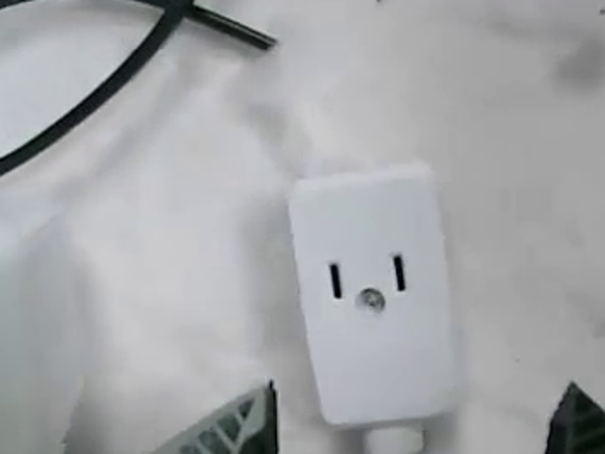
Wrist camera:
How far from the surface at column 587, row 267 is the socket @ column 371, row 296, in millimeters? About 45 millimeters apart.
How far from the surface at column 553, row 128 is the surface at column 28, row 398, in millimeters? About 117 millimeters apart.
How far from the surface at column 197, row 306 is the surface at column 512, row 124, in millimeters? About 78 millimeters apart.
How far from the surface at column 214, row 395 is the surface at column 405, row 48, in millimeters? About 86 millimeters apart.
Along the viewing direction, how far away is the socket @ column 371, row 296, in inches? Roughly 5.8 inches.
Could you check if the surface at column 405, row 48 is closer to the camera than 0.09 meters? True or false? false
